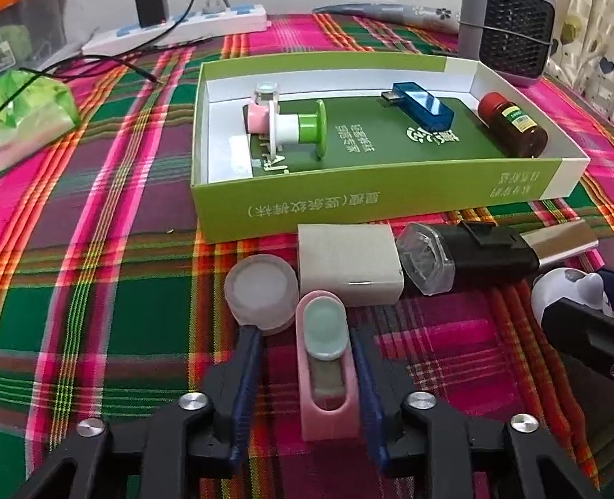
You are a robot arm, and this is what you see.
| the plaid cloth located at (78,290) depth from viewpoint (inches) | 5 |
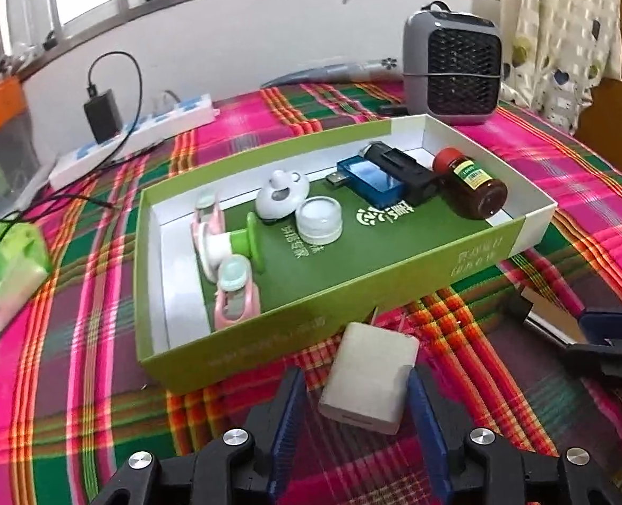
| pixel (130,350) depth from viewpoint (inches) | 6 |
